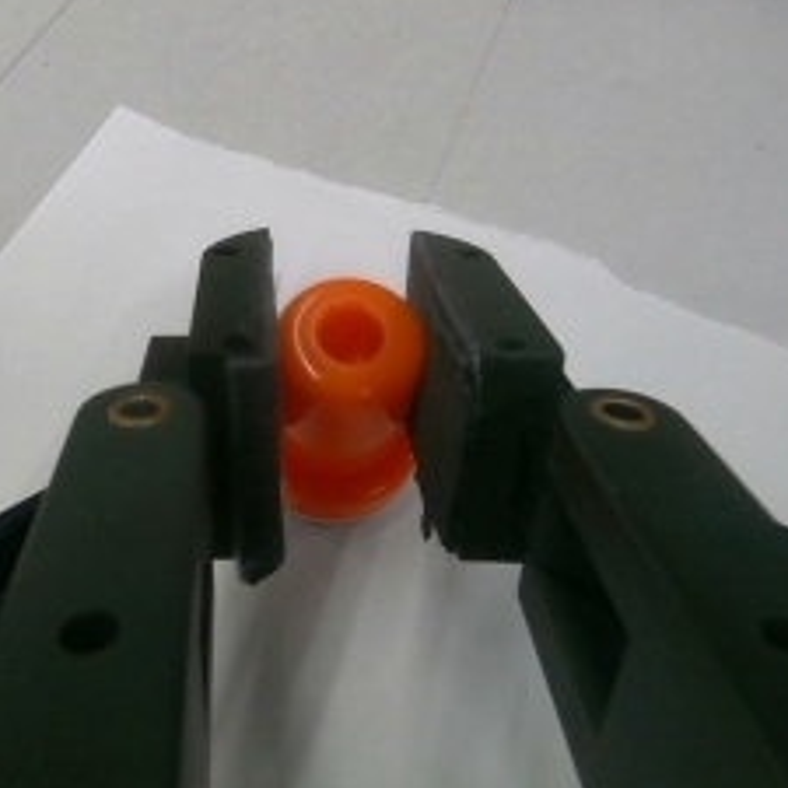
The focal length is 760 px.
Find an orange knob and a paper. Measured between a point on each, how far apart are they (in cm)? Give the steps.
Orange knob: pixel (351, 341), depth ≈ 9.9 cm
Paper: pixel (383, 698), depth ≈ 9.9 cm
Difference across the image ≈ 4.7 cm
Depth difference = 9.9 - 9.9 = 0.0 cm
Straight-line distance = √(difference across the image² + depth difference²) = √(4.7² + 0.0²) = 4.7 cm
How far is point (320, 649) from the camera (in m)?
0.102
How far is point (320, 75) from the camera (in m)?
0.160
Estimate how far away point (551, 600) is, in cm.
7.8
